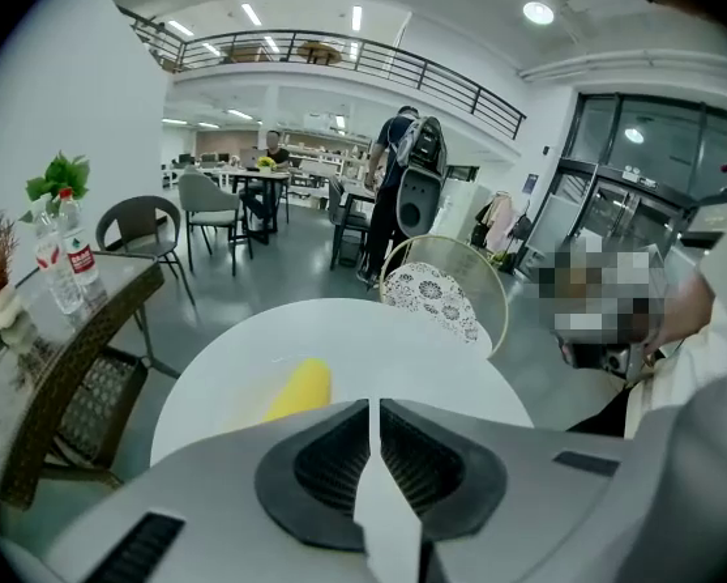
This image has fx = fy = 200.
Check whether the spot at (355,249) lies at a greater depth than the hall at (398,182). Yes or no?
yes
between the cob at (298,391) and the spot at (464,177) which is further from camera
The spot at (464,177) sits farther back.
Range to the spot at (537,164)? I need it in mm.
The spot at (537,164) sits about 2989 millimeters away.
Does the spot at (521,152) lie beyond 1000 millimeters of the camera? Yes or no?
yes
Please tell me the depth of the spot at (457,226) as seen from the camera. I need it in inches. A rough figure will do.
I'd estimate 193 inches.
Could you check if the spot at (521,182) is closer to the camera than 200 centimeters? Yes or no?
no
